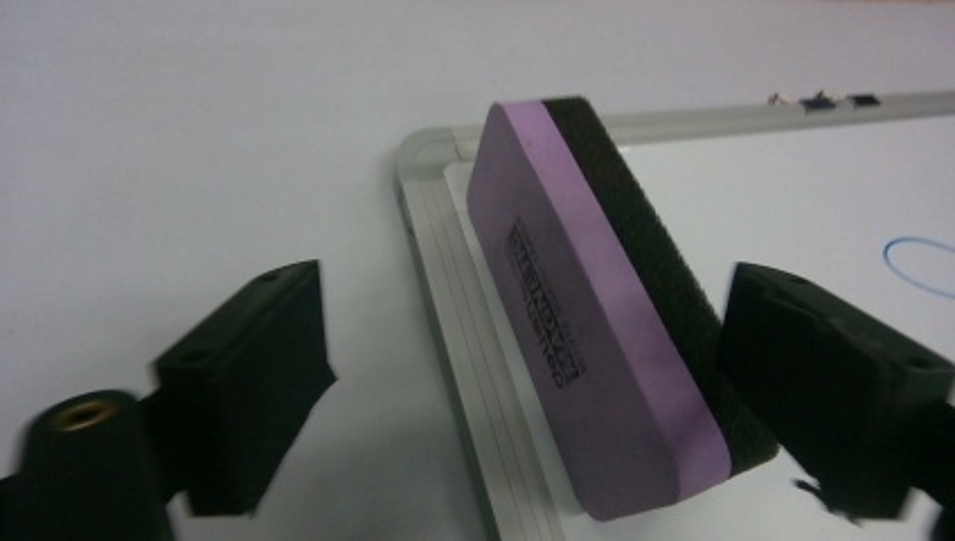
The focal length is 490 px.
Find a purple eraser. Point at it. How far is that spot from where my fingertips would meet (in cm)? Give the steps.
Where the fingertips would meet: at (519, 303), depth: about 11.4 cm
Purple eraser: at (638, 436), depth: about 10.3 cm
Forward = object depth - fingertip depth = 10.3 - 11.4 = -1.1 cm
Right of the fingertips: about 2.4 cm
Down from the fingertips: about 2.7 cm
Straight-line distance = sqrt(forward^2 + right^2 + down^2) = sqrt((-1.1)^2 + 2.4^2 + 2.7^2) = 3.8 cm
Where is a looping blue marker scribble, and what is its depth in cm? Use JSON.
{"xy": [926, 242], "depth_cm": 21.3}
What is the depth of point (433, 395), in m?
0.150
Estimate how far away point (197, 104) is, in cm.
19.3
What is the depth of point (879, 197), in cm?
22.3
